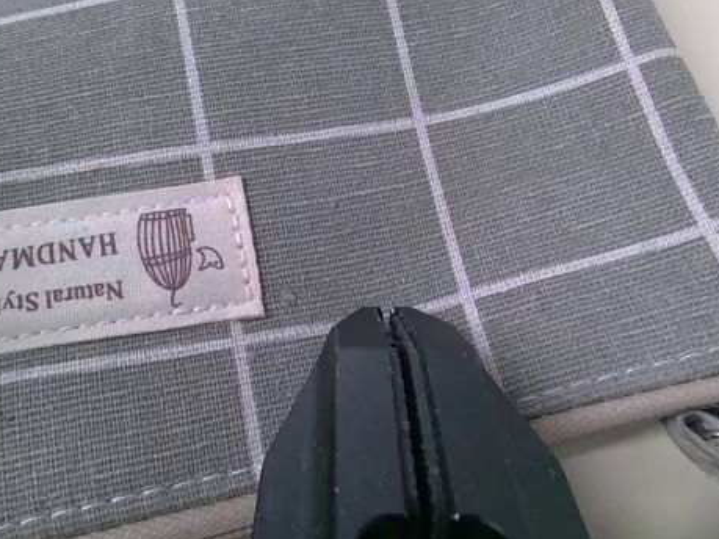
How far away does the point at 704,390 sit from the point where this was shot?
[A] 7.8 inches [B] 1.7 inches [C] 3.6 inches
C
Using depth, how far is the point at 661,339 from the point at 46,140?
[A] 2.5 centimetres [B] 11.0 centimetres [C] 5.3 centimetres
B
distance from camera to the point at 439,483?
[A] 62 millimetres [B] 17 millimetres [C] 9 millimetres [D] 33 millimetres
A
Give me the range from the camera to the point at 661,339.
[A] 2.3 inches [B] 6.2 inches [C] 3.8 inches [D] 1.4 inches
C
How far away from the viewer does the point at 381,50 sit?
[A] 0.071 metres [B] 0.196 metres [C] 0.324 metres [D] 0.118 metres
D
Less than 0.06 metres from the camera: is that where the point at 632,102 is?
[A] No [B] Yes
A
